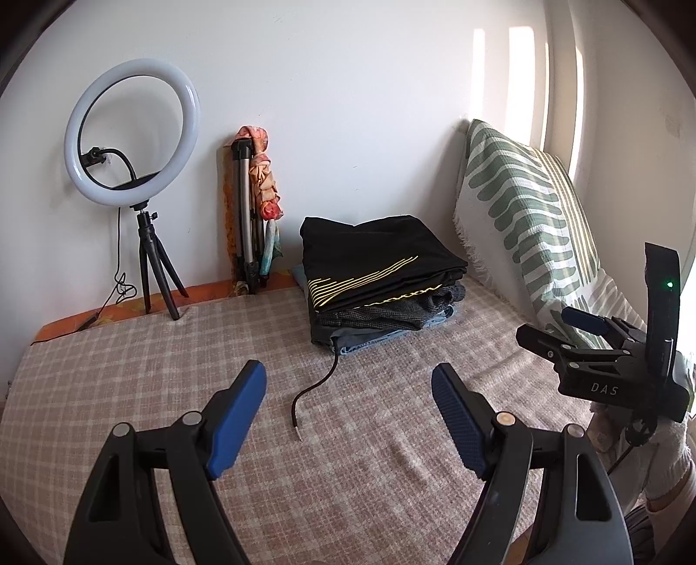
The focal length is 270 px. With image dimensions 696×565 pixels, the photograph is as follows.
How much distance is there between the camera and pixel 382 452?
266 mm

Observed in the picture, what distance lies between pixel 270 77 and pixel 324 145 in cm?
19.0

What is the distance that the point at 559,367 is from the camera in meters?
0.125

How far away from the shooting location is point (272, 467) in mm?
238

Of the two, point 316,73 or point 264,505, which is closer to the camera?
point 264,505

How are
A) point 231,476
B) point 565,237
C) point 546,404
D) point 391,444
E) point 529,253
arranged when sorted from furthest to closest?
point 565,237, point 529,253, point 546,404, point 391,444, point 231,476

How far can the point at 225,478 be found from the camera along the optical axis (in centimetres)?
21.6

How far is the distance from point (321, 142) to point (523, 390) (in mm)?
590

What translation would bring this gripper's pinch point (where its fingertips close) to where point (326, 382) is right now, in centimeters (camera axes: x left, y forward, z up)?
(2.8, 22.1, -8.8)

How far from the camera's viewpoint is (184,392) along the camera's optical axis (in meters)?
0.301

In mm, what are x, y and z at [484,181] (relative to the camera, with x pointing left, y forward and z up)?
(-345, 561, 280)

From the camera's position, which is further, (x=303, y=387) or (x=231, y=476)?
(x=303, y=387)

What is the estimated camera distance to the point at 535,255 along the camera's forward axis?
19.39 inches

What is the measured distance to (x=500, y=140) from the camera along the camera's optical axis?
1.710 ft

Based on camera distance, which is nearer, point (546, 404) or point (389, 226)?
point (546, 404)

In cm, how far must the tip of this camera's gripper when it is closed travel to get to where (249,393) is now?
5.2

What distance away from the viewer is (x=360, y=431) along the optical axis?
289 millimetres

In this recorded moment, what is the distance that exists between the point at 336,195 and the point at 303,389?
1.362 feet

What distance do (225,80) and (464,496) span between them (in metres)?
0.721

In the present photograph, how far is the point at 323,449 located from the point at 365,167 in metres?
0.547

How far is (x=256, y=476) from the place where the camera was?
0.225 m

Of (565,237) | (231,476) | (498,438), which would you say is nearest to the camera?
(498,438)

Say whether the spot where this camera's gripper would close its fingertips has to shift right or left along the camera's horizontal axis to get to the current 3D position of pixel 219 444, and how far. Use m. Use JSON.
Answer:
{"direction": "left", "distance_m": 0.038}

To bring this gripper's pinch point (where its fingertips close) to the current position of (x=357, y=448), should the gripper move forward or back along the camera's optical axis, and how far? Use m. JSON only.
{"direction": "forward", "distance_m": 0.140}

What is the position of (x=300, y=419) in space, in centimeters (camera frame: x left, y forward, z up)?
(5.6, 29.8, -15.5)

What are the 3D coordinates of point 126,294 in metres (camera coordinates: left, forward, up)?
(0.502, 0.454, -0.003)

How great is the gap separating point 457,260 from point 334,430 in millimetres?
311
